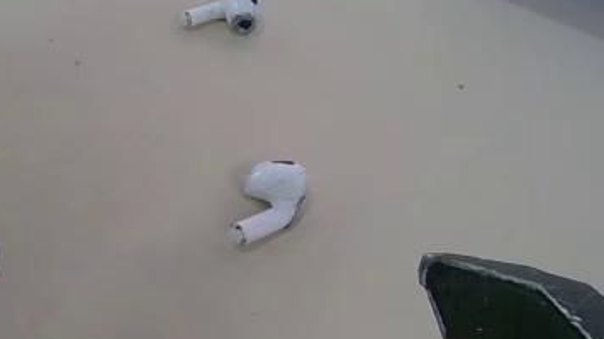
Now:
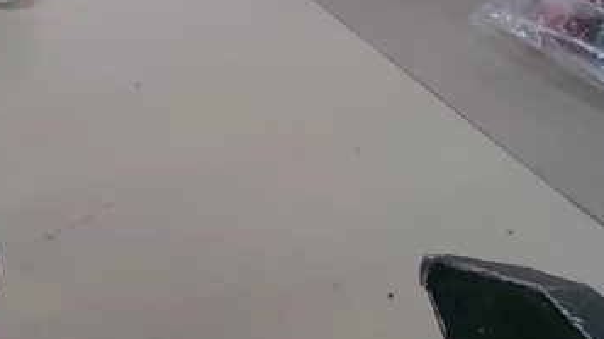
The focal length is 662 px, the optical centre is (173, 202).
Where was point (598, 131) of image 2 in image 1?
out of view
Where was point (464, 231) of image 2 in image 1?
out of view
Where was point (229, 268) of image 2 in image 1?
out of view
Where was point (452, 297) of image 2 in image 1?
on the gripper
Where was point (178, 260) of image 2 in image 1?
out of view
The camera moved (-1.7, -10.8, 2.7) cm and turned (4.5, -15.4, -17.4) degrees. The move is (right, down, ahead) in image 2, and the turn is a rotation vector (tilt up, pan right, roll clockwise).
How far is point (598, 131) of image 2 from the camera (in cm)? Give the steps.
In image 1: out of view, so can't triangulate
Depth by eye ~ 34.0 cm
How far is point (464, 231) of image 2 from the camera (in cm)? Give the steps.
In image 1: out of view, so can't triangulate
Depth by eye ~ 27.0 cm
